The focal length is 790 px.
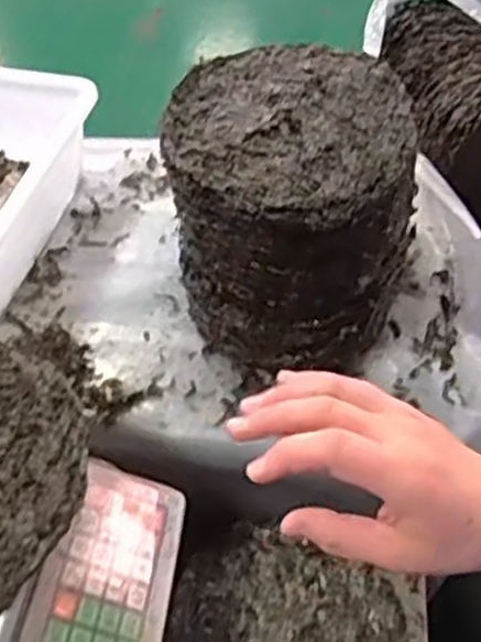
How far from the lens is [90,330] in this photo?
75.9cm

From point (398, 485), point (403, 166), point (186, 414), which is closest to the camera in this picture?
point (398, 485)

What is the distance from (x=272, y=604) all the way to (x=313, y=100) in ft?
1.379

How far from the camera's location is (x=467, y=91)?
0.832m

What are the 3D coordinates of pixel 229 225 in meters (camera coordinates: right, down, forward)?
(-0.008, -0.074, 0.594)

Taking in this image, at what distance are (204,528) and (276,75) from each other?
0.397m

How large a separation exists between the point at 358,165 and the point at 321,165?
0.091ft

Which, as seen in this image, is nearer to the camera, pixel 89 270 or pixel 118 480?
pixel 118 480

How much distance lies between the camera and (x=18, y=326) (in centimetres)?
76.1

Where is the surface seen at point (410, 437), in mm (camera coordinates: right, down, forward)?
(87, 58, 412)

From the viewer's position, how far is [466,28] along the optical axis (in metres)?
0.992

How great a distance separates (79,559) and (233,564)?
18.0 cm

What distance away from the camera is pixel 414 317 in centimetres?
74.9

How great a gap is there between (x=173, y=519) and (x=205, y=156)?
27.7cm

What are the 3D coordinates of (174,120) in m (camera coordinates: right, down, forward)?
(-0.053, -0.163, 0.624)

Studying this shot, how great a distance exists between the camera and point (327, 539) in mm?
427

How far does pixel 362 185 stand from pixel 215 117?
14.0 cm

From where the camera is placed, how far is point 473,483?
1.366 ft

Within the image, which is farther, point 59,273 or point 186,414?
point 59,273

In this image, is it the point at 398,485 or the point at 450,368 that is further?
the point at 450,368

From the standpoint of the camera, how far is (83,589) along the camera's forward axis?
0.570 metres

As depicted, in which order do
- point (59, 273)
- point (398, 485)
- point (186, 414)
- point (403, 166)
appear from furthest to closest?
point (59, 273), point (186, 414), point (403, 166), point (398, 485)

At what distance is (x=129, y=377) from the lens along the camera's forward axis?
2.387 feet
